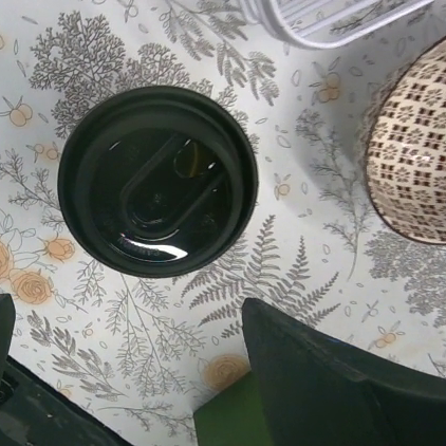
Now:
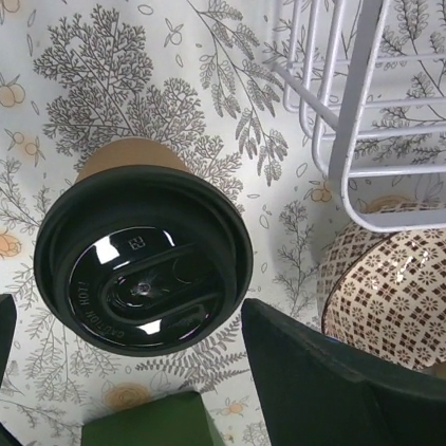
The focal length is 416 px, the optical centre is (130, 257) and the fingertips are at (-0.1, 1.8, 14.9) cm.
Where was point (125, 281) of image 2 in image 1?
[138, 196]
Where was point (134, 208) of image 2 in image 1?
[117, 124]
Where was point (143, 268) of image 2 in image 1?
[147, 176]
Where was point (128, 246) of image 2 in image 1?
[127, 160]
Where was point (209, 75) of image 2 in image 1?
[173, 29]
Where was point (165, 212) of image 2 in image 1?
[143, 116]
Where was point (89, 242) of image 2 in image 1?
[92, 168]
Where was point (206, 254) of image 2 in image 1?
[191, 135]
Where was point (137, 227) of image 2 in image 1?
[125, 137]
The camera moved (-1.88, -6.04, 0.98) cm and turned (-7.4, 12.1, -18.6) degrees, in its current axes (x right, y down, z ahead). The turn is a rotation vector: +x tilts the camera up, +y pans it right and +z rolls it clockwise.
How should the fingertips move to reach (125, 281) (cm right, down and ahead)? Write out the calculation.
Match in image 1: (138, 196)
Lens distortion: small
Without the rotation = (138, 196) rotated by (7.4, -12.1, 18.6) degrees = (79, 131)
Parallax in y = 131 − 281 = -150 px
Pixels from centre = 131 − 257 = -126 px
Depth = (focal length × move down − pixels from centre × move ahead) / parallax = (416 × (-6.04) − (-126) × 0.98) / (-150) = (-2512.64 − (-123.48)) / (-150) = -2389.16 / (-150) = 15.9 cm
Right of the camera = (x − centre x) × depth / focal length = (125 − 130) × 15.9 / 416 = -0.2 cm
Down from the camera = (y − centre y) × depth / focal length = (281 − 257) × 15.9 / 416 = 0.9 cm
From the fingertips = (right, down, depth) − fingertips = (-0.2, 0.9, 15.9) − (-0.1, 1.8, 14.9) = (-0.1, -0.9, 1.0) cm
Is that point where the fingertips would close? maybe
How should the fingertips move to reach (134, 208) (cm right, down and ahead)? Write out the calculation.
Match in image 1: (117, 124)
Lens distortion: small
Without the rotation = (117, 124) rotated by (7.4, -12.1, 18.6) degrees = (82, 48)
Parallax in y = 48 − 208 = -160 px
Pixels from centre = 48 − 257 = -209 px
Depth = (focal length × move down − pixels from centre × move ahead) / parallax = (416 × (-6.04) − (-209) × 0.98) / (-160) = (-2512.64 − (-204.82)) / (-160) = -2307.82 / (-160) = 14.4 cm
Right of the camera = (x − centre x) × depth / focal length = (134 − 130) × 14.4 / 416 = 0.1 cm
Down from the camera = (y − centre y) × depth / focal length = (208 − 257) × 14.4 / 416 = -1.7 cm
From the fingertips = (right, down, depth) − fingertips = (0.1, -1.7, 14.4) − (-0.1, 1.8, 14.9) = (0.2, -3.5, -0.5) cm
Is that point where the fingertips would close? no
